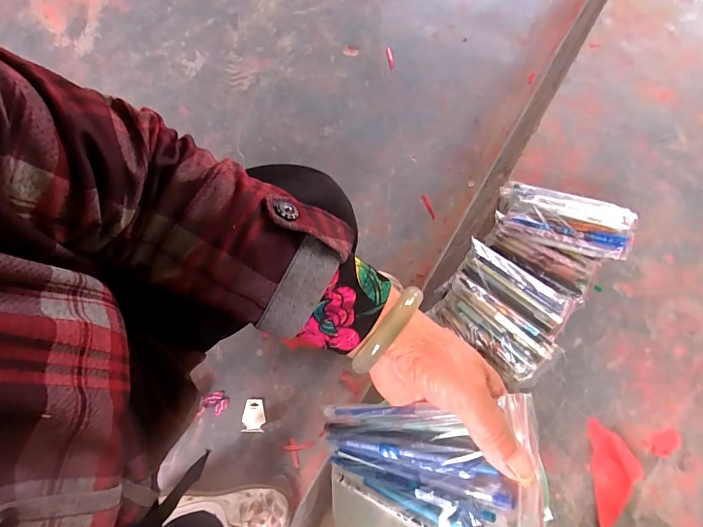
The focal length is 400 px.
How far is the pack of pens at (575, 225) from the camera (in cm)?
59.1
